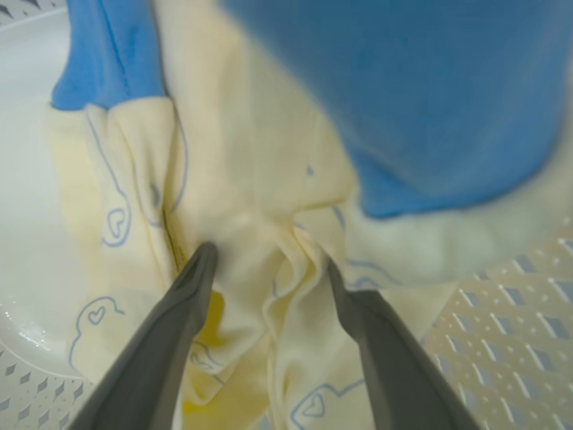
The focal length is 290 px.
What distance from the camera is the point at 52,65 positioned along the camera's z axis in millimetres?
109

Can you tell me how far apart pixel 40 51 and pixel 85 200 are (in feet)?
0.200

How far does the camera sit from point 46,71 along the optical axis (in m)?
0.111

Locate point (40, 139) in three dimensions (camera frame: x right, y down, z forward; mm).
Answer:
(-112, -35, 126)

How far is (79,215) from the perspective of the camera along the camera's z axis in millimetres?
129

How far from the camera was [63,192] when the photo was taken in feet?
0.417

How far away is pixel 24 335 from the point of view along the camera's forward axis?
17.2 cm

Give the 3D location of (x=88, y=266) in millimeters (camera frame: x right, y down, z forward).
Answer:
(-96, 25, 137)

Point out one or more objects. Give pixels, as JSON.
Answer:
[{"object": "blue cuff", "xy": [417, 102]}, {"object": "clothes", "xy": [245, 180]}]

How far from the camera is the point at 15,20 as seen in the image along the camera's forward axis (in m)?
0.089

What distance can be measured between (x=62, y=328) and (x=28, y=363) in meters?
0.039

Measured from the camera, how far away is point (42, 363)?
0.176 metres

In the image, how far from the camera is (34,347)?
6.86 inches
